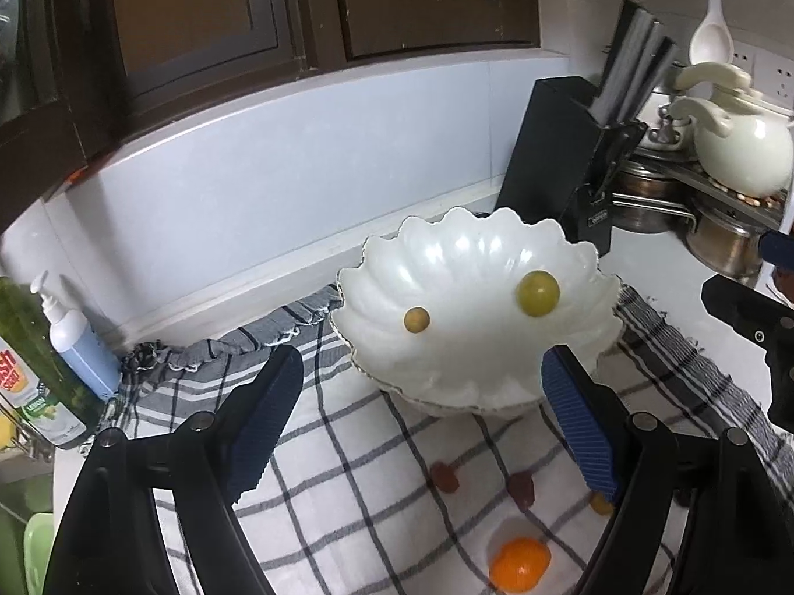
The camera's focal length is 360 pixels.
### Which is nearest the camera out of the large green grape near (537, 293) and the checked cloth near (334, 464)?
checked cloth

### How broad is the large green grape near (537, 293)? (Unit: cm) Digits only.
4.7

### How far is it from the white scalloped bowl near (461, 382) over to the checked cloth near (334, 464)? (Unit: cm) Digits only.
13.7

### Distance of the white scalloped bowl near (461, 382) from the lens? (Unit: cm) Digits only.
31.3

